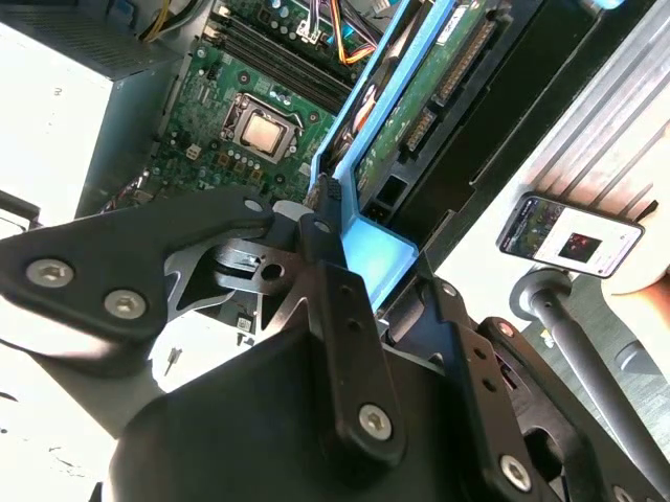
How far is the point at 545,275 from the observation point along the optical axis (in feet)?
1.715

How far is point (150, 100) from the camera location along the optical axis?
1.175 feet

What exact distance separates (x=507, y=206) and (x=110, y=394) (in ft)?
1.586

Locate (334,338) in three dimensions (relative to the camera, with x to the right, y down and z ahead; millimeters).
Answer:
(0, 16, 76)

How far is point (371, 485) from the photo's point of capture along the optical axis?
61 mm

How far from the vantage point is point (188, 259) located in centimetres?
9.0

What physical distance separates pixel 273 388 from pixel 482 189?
251 millimetres

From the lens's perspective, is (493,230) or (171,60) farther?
(493,230)

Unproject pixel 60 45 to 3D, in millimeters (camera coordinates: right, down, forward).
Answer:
(-176, -131, 263)

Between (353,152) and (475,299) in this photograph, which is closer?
(353,152)

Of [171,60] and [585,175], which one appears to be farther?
[585,175]

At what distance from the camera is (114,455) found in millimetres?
54

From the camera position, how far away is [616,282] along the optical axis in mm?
541

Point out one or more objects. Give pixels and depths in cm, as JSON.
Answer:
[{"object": "disk", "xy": [419, 93], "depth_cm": 12.6}]

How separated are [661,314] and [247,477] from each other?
26.96 inches

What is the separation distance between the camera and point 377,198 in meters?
0.129

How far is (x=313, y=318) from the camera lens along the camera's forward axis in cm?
8.4
